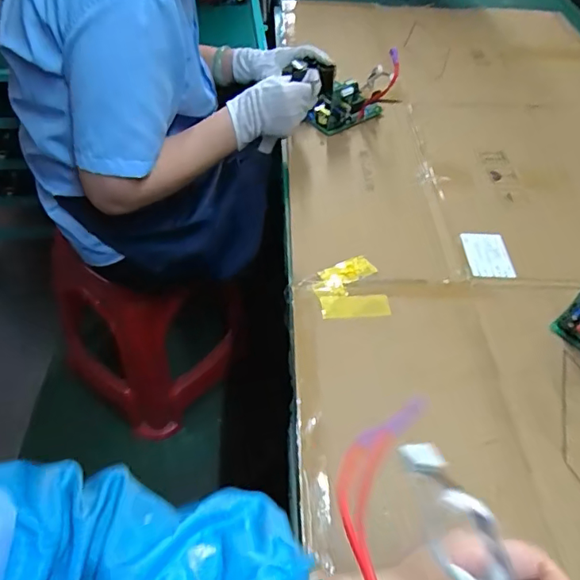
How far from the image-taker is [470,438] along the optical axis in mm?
494

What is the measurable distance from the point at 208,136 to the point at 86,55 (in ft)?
0.609

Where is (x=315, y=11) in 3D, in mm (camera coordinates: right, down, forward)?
(53, -627, 1131)

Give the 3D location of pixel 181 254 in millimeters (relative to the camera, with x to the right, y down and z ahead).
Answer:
(-177, -60, 823)

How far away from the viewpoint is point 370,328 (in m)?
0.559

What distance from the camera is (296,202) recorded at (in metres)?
0.772

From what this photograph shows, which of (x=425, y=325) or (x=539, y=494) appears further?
(x=425, y=325)

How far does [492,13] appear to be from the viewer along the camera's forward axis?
1116 millimetres

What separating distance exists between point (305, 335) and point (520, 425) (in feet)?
0.713

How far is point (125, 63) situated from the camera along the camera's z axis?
0.540 meters

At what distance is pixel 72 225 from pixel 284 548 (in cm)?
60.3

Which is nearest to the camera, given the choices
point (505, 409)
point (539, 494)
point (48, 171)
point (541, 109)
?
point (539, 494)

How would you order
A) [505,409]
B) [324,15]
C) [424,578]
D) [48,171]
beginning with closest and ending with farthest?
[424,578] → [505,409] → [48,171] → [324,15]

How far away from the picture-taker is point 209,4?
142.3 centimetres

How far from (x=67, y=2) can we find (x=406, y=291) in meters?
0.483

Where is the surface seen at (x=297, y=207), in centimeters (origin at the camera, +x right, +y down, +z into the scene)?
(0.9, -12.6, 77.0)

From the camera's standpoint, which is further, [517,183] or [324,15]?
[324,15]

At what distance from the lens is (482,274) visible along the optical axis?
63.2cm

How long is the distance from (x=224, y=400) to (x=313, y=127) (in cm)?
67.8

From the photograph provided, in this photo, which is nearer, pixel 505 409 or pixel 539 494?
pixel 539 494

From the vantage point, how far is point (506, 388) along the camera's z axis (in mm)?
534

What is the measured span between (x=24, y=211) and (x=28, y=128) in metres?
0.825

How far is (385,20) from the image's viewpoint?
1.104 meters
